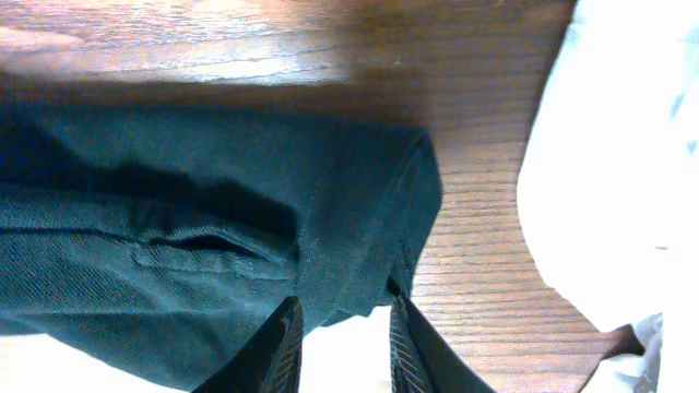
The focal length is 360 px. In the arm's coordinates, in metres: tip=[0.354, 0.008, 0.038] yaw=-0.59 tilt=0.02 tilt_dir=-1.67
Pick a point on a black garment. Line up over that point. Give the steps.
Black garment: pixel (190, 213)
Spot straight below the gripper: (345, 282)
Error right in the picture ≈ -0.047 m
Error up in the picture ≈ 0.020 m
Picture right, in the arm's axes = (cos(yaw), sin(yaw)) = (cos(-0.59), sin(-0.59)) = (0.831, -0.556)
Picture up, in the arm's axes = (-sin(yaw), cos(yaw)) = (0.556, 0.831)
Move = error right · picture right + error up · picture up = -0.047 · (0.831, -0.556) + 0.020 · (0.556, 0.831) = (-0.028, 0.043) m
Target = tip + move = (0.354, 0.008) + (-0.028, 0.043) = (0.326, 0.051) m
Length of the move = √((-0.028)² + 0.043²) = 0.051 m
Lined up already (within 0.02 m)? 0.051 ≥ 0.02, so no
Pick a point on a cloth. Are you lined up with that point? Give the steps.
Cloth: pixel (607, 194)
Spot straight below the gripper: (345, 282)
Error right in the picture ≈ 0.085 m
Error up in the picture ≈ 0.023 m
Picture right, in the arm's axes = (cos(yaw), sin(yaw)) = (cos(-0.59), sin(-0.59)) = (0.831, -0.556)
Picture up, in the arm's axes = (-sin(yaw), cos(yaw)) = (0.556, 0.831)
Move = error right · picture right + error up · picture up = 0.085 · (0.831, -0.556) + 0.023 · (0.556, 0.831) = (0.083, -0.028) m
Target = tip + move = (0.354, 0.008) + (0.083, -0.028) = (0.437, -0.020) m
Length of the move = √(0.083² + (-0.028)²) = 0.088 m
Lined up (within 0.02 m)? 0.088 ≥ 0.02, so no
